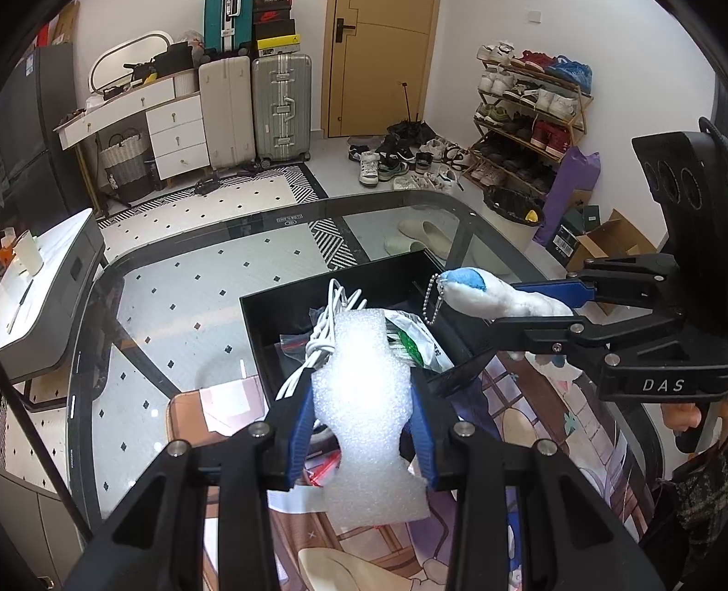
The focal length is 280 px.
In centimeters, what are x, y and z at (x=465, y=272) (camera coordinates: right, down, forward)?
(4.7, -1.1, 12.4)

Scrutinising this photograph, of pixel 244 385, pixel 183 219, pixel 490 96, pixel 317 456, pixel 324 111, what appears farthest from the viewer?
pixel 324 111

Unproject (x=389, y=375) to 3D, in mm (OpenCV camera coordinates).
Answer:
(10, 32, 109)

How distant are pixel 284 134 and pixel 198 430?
66.51 inches

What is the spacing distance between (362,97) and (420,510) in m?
2.437

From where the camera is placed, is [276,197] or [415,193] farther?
[276,197]

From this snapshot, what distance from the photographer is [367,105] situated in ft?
6.314

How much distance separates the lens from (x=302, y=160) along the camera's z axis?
164.8cm

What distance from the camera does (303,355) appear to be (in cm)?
24.5

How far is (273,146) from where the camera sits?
1.484 metres

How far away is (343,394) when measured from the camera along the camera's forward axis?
0.104 meters

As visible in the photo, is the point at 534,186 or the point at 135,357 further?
the point at 534,186

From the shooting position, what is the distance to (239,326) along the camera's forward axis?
0.786 meters

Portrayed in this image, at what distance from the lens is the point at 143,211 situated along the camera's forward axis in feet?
4.003

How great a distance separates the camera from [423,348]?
228 mm

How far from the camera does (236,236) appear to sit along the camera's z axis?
0.416 metres

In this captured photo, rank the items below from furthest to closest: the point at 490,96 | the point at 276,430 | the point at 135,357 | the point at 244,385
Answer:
the point at 490,96 → the point at 135,357 → the point at 244,385 → the point at 276,430

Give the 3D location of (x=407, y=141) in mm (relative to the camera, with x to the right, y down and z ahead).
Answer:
(328, -1163, 1882)

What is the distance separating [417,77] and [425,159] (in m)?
1.002

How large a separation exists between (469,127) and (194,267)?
2005 millimetres

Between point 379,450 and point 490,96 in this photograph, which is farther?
point 490,96

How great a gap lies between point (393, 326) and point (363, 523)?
7.41 inches

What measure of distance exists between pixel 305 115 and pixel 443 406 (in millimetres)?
1774
